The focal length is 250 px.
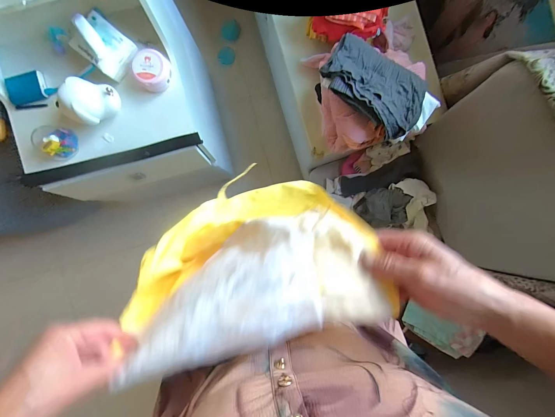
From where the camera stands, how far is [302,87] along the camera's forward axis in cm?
86.3

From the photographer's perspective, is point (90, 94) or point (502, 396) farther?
point (502, 396)

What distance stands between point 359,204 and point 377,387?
0.799 meters

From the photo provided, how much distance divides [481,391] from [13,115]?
1.717 m

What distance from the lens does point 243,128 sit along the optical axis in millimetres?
1309

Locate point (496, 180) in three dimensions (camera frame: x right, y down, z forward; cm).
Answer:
(70.3, -8.9, 78.6)

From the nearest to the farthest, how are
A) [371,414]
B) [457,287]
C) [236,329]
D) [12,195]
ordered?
1. [371,414]
2. [457,287]
3. [236,329]
4. [12,195]

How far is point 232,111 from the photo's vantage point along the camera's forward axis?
4.367 ft

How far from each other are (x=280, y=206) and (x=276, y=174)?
91.7cm

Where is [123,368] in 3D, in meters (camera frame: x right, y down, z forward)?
(-0.167, 0.174, 0.266)

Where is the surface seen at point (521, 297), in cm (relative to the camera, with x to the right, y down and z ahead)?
(20.8, 7.6, 20.9)

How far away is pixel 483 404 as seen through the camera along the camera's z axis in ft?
2.734

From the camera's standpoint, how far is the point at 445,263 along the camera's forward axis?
0.719 feet

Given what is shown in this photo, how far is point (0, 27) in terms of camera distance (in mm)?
691

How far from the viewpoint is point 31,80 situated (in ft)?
2.251

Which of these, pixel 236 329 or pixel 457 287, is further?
pixel 236 329

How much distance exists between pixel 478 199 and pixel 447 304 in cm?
87.8

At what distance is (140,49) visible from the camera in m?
0.655

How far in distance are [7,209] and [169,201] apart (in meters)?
0.686

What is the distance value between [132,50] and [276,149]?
77.1cm

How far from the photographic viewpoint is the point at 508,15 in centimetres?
71.5

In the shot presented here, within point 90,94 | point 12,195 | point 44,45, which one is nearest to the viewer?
point 90,94

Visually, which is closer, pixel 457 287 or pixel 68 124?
pixel 457 287
